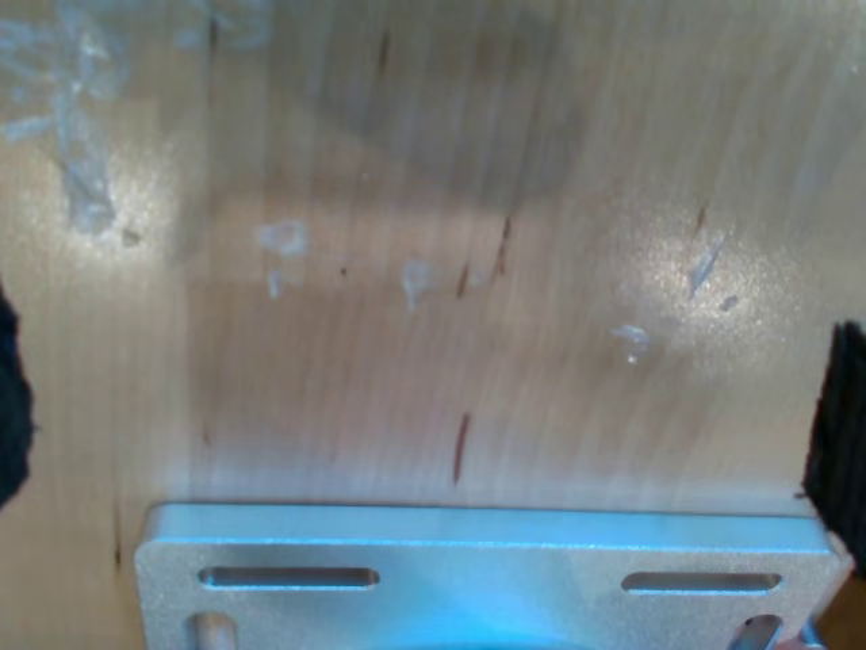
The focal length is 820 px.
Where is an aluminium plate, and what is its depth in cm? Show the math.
Pixel: (486, 574)
Endpoints: (137, 576), (839, 576)
Size in the image = 839 - 137 = 702 px
Physical size ~ 13.0 cm
Depth = focal length * physical size / size in the image = 820 * 13.0 / 702 = 15.2 cm
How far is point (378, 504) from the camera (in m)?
0.150
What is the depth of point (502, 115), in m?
0.111
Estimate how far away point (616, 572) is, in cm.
15.4
